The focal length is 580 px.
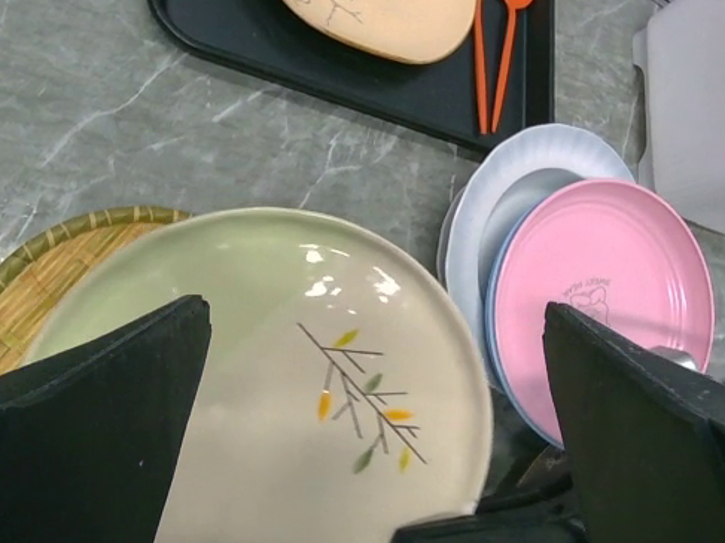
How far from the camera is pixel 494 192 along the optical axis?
396 millimetres

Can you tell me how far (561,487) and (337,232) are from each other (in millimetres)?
169

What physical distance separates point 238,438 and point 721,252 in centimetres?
62.1

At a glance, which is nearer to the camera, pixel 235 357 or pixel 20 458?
pixel 20 458

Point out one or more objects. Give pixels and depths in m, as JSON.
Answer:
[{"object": "pink plate", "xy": [603, 293], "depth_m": 0.437}, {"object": "white plate", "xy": [550, 158], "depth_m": 0.417}, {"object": "woven bamboo mat", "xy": [29, 277], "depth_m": 0.304}]

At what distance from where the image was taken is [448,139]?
1.523ft

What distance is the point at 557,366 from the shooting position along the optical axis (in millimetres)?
134

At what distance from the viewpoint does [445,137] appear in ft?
1.51

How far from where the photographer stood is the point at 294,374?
0.27 metres

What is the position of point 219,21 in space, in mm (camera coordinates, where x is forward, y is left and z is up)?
(388, 96, 168)

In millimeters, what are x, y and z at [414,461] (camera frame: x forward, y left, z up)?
(291, -26, -94)

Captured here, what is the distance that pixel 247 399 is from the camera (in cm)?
26.3

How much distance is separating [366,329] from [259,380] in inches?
2.15

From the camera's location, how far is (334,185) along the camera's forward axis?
41.6cm

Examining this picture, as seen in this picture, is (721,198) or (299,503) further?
(721,198)

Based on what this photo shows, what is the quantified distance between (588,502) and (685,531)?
1.57 inches

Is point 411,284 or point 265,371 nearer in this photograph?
point 265,371

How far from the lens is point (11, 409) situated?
8.1cm
